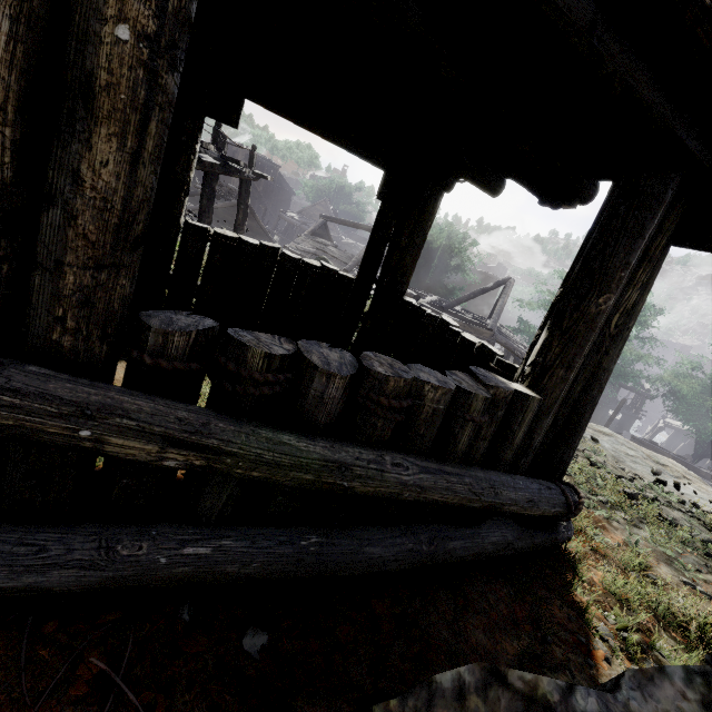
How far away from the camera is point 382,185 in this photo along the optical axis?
4.80 meters

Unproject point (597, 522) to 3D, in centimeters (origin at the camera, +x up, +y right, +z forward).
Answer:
(-160, 233, 343)

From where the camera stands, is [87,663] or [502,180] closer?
[87,663]

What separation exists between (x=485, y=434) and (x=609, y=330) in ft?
3.84

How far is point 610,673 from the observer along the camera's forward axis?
6.40 ft

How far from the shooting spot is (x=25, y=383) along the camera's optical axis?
1044 millimetres

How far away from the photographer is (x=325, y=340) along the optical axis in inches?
207

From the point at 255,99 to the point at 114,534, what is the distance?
4350 mm

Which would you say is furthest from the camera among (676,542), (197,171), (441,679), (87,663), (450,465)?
(197,171)

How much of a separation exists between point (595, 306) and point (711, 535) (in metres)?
4.08

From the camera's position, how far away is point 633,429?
5328 centimetres

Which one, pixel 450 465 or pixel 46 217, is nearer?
pixel 46 217

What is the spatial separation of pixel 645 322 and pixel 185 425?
3675 centimetres

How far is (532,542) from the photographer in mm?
2422

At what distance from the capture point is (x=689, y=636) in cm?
234

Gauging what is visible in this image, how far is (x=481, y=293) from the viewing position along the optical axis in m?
22.5

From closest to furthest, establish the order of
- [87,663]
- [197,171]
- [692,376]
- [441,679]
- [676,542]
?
[441,679] → [87,663] → [676,542] → [692,376] → [197,171]

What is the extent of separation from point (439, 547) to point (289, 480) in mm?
1094

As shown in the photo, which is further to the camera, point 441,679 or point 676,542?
point 676,542

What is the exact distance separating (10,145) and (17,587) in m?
1.40

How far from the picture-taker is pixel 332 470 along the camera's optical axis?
4.90 feet

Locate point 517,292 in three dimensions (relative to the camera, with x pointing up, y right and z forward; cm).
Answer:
(1347, 3407, 7494)

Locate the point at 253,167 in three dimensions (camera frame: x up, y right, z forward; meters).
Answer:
(6.67, -3.64, 12.60)
